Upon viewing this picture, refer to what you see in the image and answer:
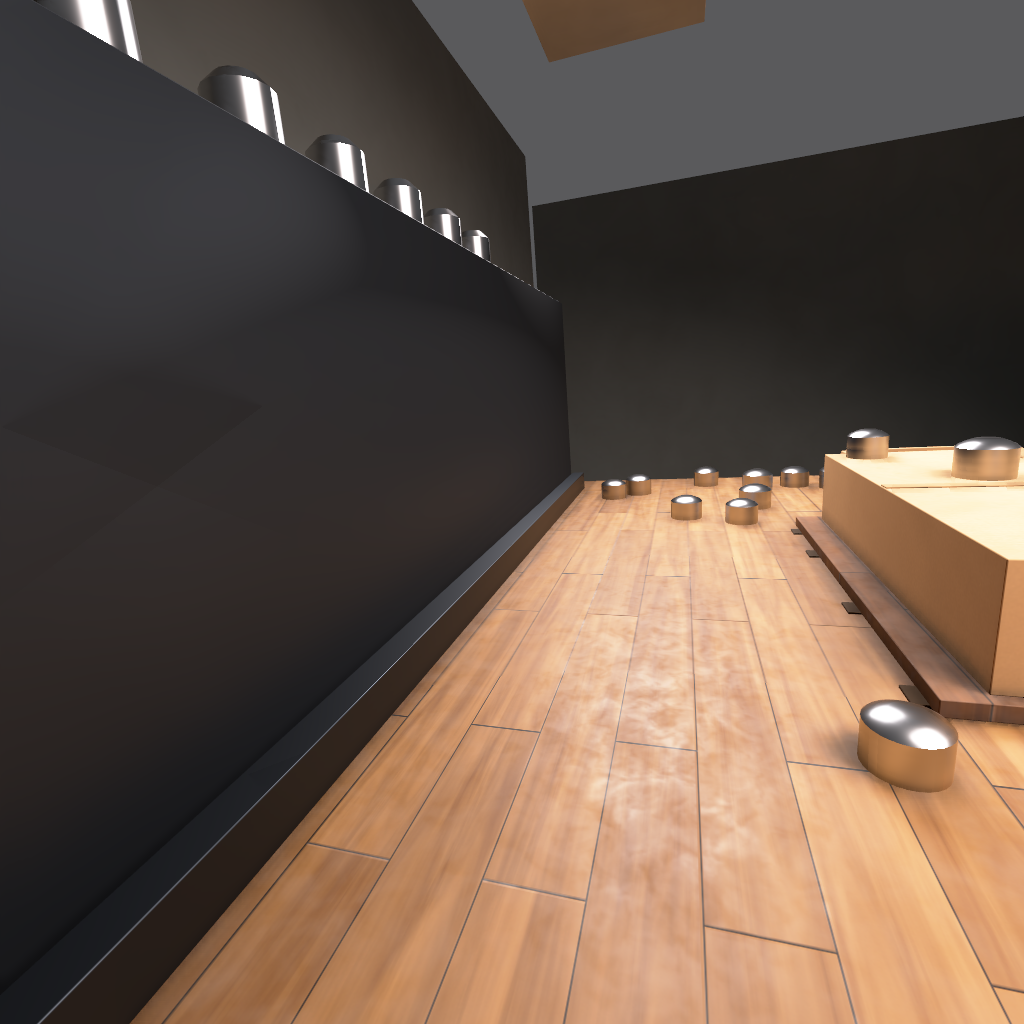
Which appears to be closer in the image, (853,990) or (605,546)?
(853,990)

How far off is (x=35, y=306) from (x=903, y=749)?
3.039 ft

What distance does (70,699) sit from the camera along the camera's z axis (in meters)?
0.47

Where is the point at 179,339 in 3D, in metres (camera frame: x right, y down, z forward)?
(-0.355, -0.184, 0.580)

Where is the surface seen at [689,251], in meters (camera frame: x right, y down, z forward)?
(1.248, -1.831, 3.823)

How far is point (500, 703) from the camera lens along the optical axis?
80.9cm

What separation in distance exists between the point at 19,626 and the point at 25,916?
0.24m

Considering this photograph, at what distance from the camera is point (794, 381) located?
3825 millimetres

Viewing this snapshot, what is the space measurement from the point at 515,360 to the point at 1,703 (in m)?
1.52

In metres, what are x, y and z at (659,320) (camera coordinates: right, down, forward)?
(1.081, -1.403, 3.985)

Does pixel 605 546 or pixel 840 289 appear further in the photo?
pixel 840 289

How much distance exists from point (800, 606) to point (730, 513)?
0.62 m

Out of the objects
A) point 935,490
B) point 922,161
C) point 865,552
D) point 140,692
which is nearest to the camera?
point 140,692

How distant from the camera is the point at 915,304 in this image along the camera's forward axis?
11.550 feet

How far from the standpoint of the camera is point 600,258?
4.00 meters

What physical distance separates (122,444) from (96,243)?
0.18 m

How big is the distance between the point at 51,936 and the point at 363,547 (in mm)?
559

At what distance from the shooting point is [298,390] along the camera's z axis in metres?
0.76

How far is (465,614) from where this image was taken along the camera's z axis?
107.2cm

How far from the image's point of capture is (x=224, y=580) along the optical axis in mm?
635

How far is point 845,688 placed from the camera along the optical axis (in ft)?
2.55

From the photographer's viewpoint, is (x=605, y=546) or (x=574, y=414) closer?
(x=605, y=546)

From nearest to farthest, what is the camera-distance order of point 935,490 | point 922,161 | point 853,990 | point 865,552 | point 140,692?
point 853,990
point 140,692
point 935,490
point 865,552
point 922,161
